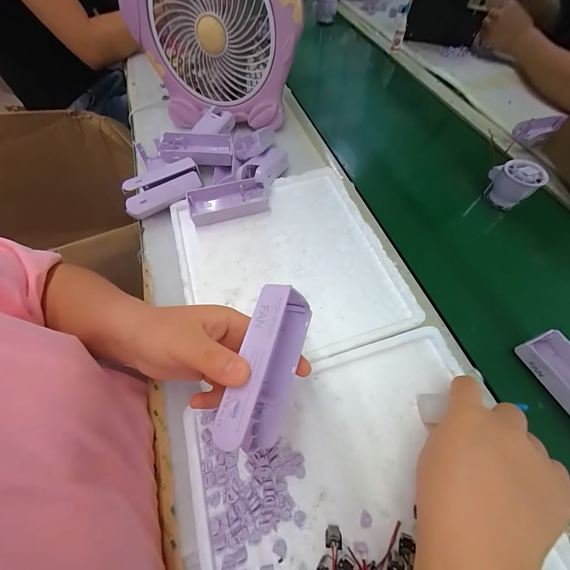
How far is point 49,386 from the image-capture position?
0.543 ft

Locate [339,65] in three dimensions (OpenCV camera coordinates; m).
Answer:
(0.215, -0.872, 1.067)

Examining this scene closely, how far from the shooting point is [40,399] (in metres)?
0.16

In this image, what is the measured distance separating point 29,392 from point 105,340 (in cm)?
6.8

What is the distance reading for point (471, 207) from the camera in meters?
0.46

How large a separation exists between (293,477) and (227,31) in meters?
0.58

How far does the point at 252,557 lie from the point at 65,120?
972 mm

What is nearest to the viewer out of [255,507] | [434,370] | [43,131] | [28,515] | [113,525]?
[28,515]

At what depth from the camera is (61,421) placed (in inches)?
6.30

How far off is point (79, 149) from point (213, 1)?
1.853 feet

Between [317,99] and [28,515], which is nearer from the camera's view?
[28,515]

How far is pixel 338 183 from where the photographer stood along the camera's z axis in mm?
408

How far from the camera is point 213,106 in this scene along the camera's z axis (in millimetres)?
476

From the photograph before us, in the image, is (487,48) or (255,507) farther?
(487,48)

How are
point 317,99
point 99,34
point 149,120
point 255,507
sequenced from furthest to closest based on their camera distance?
point 317,99, point 99,34, point 149,120, point 255,507

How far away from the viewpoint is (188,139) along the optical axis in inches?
16.79

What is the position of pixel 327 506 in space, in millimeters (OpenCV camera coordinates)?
(36, 184, 223)

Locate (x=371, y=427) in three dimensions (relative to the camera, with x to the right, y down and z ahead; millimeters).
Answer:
(81, 133, 251)

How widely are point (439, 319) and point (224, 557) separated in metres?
0.31

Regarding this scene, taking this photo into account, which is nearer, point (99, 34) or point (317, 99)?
point (99, 34)

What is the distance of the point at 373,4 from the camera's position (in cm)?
82.3

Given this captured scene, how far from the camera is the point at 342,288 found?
0.32 meters

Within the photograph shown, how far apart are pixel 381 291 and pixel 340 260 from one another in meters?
0.06
